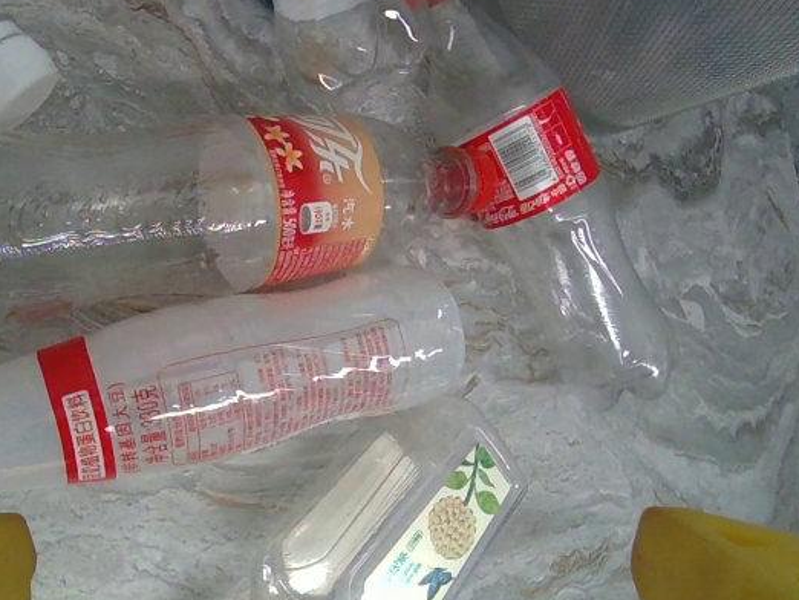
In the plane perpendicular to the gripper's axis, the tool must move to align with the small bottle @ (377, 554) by 1.7cm right and 8.9cm down.
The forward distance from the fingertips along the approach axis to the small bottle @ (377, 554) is 8.1cm.
